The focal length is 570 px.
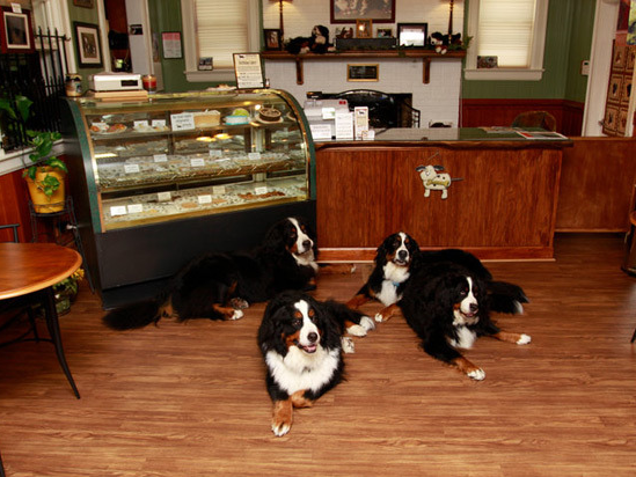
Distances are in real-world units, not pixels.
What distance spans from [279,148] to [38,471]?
294 centimetres

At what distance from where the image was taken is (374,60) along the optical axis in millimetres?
8785

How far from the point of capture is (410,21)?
8581 millimetres

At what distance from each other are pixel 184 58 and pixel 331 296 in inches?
238

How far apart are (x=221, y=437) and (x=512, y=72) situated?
25.6 ft

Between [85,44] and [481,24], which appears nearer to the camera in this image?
[85,44]

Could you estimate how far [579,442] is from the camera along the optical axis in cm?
271

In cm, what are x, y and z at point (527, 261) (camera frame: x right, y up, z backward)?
(189, -20, -512)

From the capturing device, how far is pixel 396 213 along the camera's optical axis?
16.6 ft

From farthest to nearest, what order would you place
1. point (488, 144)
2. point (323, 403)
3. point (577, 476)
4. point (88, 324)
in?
1. point (488, 144)
2. point (88, 324)
3. point (323, 403)
4. point (577, 476)

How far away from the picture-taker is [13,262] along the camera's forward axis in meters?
2.76

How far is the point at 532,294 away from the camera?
4440 millimetres

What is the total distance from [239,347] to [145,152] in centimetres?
168

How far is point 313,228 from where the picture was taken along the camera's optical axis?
189 inches

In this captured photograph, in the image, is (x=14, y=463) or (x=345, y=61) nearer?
(x=14, y=463)

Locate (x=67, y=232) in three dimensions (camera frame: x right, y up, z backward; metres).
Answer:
(-2.21, 0.06, -5.10)

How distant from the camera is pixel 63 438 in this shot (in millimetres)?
2832

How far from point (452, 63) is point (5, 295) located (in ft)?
25.6

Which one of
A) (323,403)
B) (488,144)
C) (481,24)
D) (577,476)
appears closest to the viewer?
(577,476)

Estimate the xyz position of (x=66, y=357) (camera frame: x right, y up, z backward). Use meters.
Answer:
(-1.57, -0.74, -3.60)

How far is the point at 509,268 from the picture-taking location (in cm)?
498

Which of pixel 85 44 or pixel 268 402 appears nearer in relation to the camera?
pixel 268 402

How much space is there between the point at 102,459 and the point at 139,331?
1.38 meters
